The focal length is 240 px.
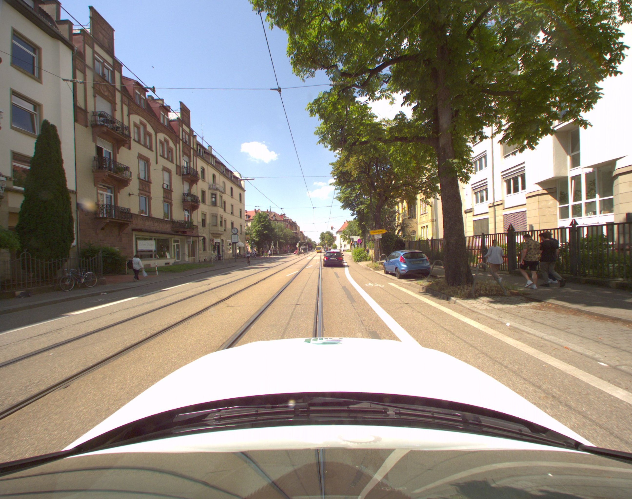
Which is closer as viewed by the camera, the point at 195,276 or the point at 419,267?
the point at 419,267

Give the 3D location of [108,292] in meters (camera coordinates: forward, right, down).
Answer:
(10.22, -9.16, 1.89)

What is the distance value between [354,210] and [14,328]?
2634cm

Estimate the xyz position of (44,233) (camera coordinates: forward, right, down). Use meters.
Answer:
(10.04, -11.73, -0.63)

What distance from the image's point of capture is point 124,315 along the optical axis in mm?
5927

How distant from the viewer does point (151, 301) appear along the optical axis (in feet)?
25.2

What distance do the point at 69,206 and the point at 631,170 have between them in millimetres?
26389

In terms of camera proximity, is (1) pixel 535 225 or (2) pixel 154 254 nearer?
(1) pixel 535 225

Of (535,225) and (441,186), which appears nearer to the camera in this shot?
(441,186)

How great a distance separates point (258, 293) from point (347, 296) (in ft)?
10.3

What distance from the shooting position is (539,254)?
7.56 metres

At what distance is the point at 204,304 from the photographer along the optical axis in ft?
22.6

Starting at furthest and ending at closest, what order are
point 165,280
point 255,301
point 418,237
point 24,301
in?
point 418,237, point 165,280, point 24,301, point 255,301

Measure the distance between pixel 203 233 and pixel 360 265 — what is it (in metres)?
24.1

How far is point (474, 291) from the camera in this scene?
7.21 m

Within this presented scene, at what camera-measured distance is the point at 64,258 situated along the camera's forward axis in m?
10.6

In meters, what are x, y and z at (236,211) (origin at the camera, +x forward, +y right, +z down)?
(48.42, -17.28, -7.39)

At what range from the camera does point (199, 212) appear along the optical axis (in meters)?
33.7

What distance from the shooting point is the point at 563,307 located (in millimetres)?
5654

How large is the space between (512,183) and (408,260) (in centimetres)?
1327

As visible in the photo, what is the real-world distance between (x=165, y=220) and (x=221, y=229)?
40.3 ft

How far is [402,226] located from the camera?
36898mm

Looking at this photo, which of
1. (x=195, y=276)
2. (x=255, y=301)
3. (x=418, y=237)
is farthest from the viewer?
(x=418, y=237)
